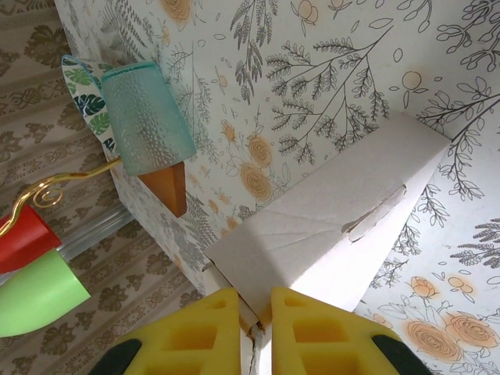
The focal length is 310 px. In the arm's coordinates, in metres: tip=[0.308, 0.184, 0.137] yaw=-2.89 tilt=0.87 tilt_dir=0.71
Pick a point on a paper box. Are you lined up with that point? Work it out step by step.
Paper box: at (329, 227)
Spot straight below the gripper: (321, 241)
Offset right in the picture ≈ -0.002 m
Offset up in the picture ≈ -0.001 m
Picture right, in the arm's axes = (cos(yaw), sin(yaw)) = (cos(-2.89), sin(-2.89)) = (-0.969, -0.249)
Picture up, in the arm's axes = (-sin(yaw), cos(yaw)) = (0.249, -0.969)
Move = offset right × picture right + offset up × picture up = -0.002 × (-0.969, -0.249) + (-0.001) × (0.249, -0.969) = (0.002, 0.001) m
Target = tip + move = (0.308, 0.184) + (0.002, 0.001) = (0.310, 0.185) m
Distance to move = √(0.002² + 0.001²) = 0.002 m
Lined up (within 0.02 m)? 0.002 < 0.02, so yes
